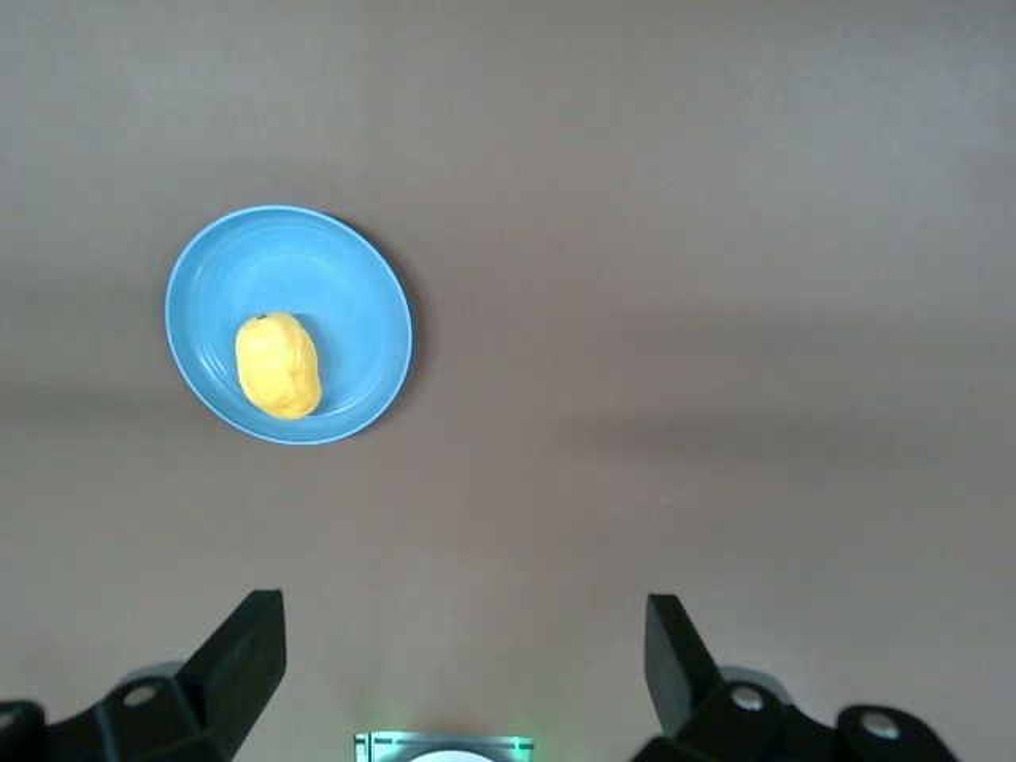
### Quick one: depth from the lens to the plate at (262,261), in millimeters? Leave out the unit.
494

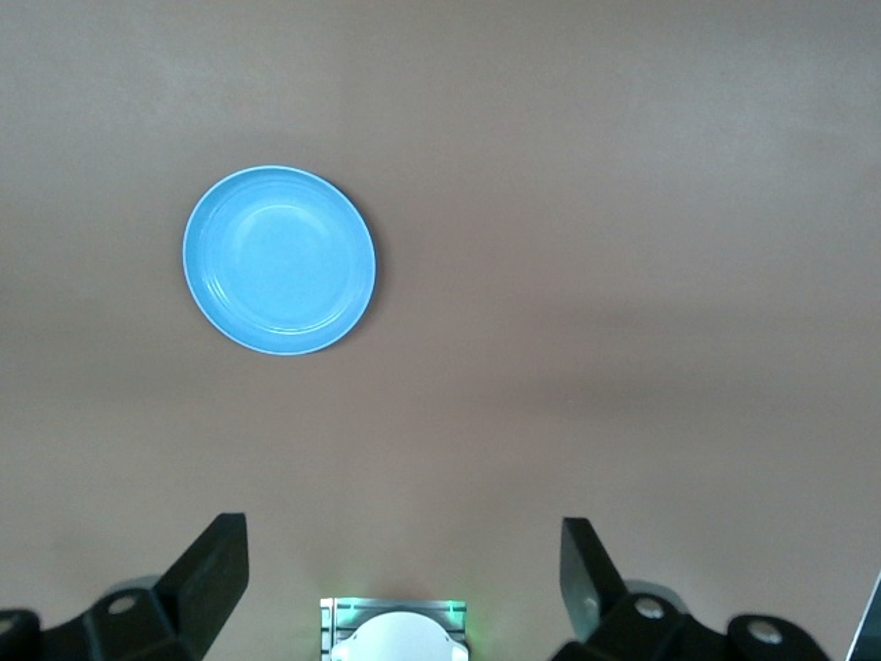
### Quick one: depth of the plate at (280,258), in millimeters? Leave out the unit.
568

